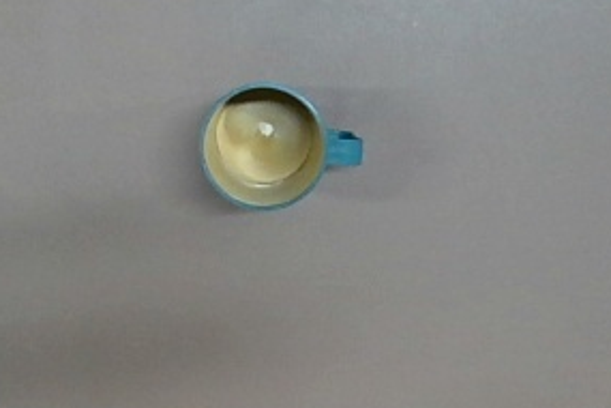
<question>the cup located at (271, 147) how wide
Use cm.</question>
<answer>9.3cm.</answer>
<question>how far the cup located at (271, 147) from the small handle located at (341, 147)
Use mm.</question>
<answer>59mm.</answer>
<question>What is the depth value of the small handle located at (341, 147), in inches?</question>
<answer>23.2in.</answer>
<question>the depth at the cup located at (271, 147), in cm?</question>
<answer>61.9cm.</answer>
